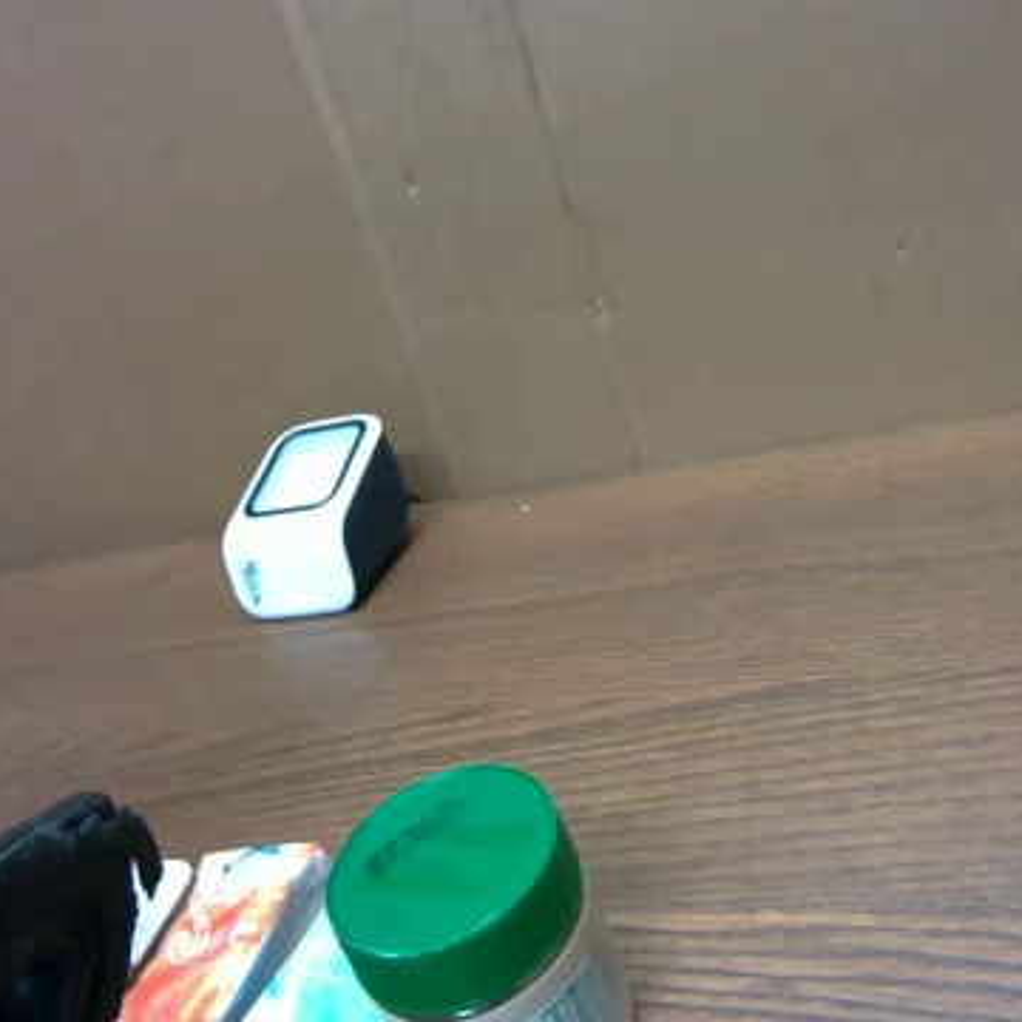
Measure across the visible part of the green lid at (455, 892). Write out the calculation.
Real size ≈ 6.1 cm
Opposite edges: (343, 949), (566, 837)
Size in the image = √((566 - 343)² + (949 - 837)²) = 250 px
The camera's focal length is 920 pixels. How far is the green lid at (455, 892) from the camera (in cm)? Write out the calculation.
Distance from the camera = focal length · real size / size in the image = 920 · 6.1 / 250 = 22.4 cm
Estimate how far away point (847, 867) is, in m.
0.309
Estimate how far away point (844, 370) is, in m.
0.596
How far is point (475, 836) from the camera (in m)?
0.249
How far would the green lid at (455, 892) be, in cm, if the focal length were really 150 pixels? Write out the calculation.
Distance from the camera = focal length · real size / size in the image = 150 · 6.1 / 250 = 3.7 cm
